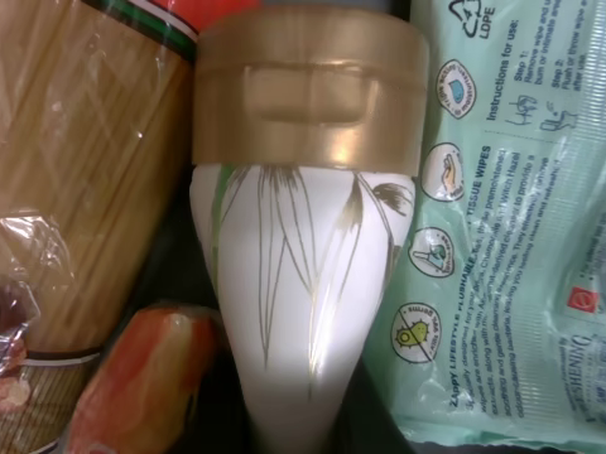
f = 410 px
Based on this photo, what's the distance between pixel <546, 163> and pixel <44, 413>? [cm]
12.4cm or so.
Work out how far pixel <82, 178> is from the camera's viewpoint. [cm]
8.3cm.
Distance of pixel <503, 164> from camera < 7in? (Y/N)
Y
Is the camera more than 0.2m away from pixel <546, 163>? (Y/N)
N
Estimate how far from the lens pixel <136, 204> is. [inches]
Pixel <136, 204> sits about 3.5in away.
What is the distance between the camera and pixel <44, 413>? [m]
Its depth is about 0.092m.
